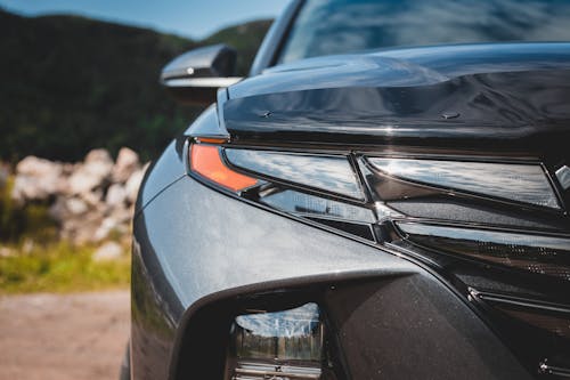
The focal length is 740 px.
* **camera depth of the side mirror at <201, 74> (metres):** 1.96
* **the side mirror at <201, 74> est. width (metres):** 0.20
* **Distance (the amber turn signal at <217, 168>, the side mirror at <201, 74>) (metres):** 0.46
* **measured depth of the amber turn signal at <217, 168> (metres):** 1.58
